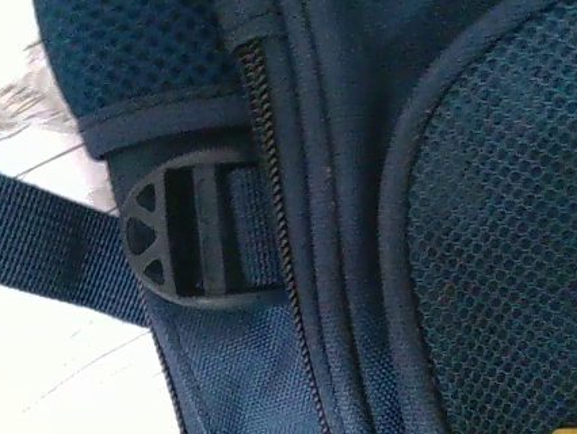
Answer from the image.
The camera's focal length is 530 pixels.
depth to the spot at 137,346	5 in
depth to the spot at 565,407	4 in
depth to the spot at 3,38	6 in
depth to the spot at 149,229	4 in
depth to the spot at 198,60	4 in
